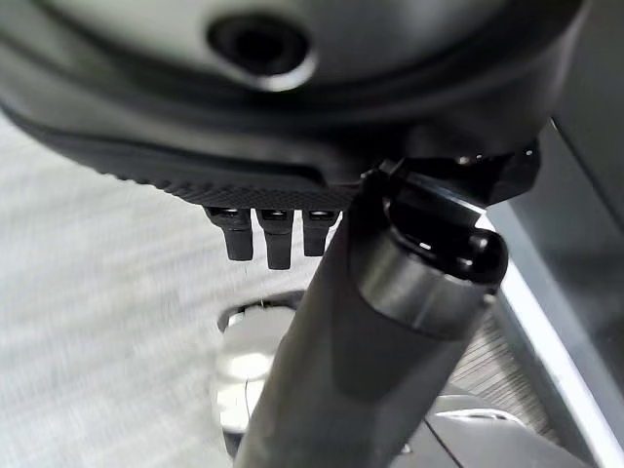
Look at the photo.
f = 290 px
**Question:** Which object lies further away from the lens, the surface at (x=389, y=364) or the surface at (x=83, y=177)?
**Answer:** The surface at (x=83, y=177)

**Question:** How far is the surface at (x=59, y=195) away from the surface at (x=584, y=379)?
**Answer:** 1003 millimeters

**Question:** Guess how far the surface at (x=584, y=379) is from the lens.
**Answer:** 517 millimeters

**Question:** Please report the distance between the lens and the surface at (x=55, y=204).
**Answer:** 540 millimeters

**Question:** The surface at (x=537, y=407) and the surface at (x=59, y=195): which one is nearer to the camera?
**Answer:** The surface at (x=59, y=195)

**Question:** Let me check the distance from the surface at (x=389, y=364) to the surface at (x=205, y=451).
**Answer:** 563 millimeters

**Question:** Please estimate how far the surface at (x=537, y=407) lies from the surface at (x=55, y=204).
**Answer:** 1061 millimeters

